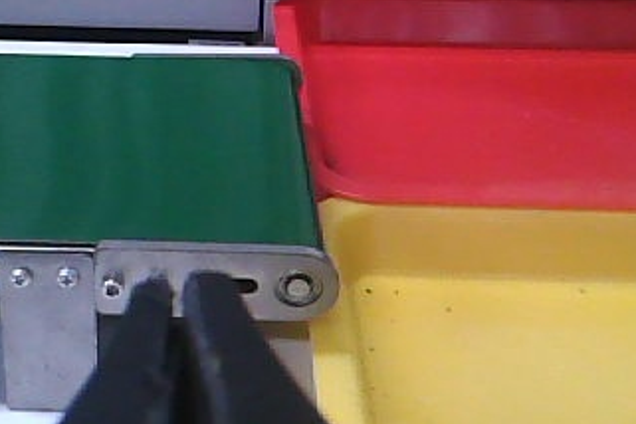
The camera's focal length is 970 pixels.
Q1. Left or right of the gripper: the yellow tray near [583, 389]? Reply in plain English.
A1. Aligning the TCP with the yellow tray requires a shift to the right.

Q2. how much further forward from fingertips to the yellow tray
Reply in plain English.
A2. In the gripper's forward direction, the gap from the tips to the yellow tray measures 20.1 centimetres.

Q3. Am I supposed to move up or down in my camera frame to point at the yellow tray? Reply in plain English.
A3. Per the wrist feed, pointing the jaws at the yellow tray needs a move down.

